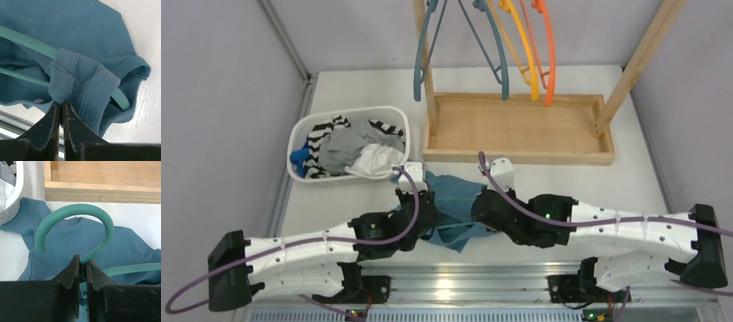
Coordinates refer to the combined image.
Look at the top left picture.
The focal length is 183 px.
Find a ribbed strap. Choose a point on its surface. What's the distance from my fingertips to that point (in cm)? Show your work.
Where the fingertips would meet: at (61, 105), depth ~ 14.9 cm
Ribbed strap: at (80, 79), depth ~ 15.9 cm
Forward = object depth - fingertip depth = 15.9 - 14.9 = 1.0 cm
Right of the fingertips ~ 1.6 cm
Down from the fingertips ~ -2.1 cm
Distance = sqrt(forward**2 + right**2 + down**2) = sqrt(1.0**2 + 1.6**2 + (-2.1)**2) = 2.8 cm
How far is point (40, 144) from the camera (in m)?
0.069
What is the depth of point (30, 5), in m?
0.277
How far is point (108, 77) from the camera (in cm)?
15.6
